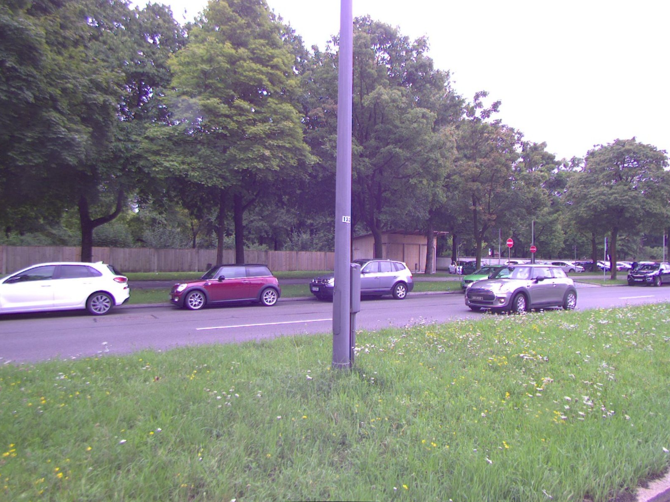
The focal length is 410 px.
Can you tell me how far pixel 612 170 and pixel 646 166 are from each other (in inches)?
93.5

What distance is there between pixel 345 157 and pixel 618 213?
38640 mm

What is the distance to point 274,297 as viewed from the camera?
558 inches

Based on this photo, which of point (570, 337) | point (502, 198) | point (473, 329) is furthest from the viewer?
point (502, 198)

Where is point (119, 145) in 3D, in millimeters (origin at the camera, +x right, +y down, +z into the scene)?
(-8756, -4133, 16784)

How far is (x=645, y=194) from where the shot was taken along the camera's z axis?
33869mm

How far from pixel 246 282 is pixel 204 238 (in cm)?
6274

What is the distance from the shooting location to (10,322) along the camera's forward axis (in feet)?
30.8

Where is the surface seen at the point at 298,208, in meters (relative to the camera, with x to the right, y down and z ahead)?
(-2.67, -2.96, 30.15)

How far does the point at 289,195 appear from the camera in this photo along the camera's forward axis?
27.9 metres

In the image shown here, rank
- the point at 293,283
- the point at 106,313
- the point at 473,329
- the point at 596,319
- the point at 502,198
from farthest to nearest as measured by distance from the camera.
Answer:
the point at 502,198 → the point at 293,283 → the point at 106,313 → the point at 596,319 → the point at 473,329

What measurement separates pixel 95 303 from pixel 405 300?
391 inches

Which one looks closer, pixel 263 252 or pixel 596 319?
pixel 596 319

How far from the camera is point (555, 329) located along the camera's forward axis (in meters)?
6.98

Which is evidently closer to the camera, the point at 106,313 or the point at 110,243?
the point at 106,313

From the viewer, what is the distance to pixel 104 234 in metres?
30.8

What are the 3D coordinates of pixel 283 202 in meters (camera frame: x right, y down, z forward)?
(-3.49, -3.16, 28.01)

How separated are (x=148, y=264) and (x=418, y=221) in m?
21.0

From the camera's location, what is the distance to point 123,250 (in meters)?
31.0

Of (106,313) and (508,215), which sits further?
(508,215)

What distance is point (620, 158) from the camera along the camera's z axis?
34.9 meters

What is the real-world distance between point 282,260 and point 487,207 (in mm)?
18603

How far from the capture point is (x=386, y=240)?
120 ft
